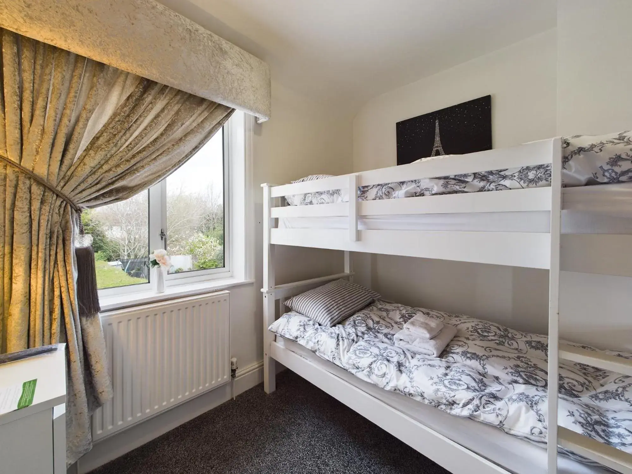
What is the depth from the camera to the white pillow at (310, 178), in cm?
181.7
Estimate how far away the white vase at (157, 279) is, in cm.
162.2
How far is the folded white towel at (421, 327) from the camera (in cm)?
144.8
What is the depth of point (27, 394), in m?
0.722
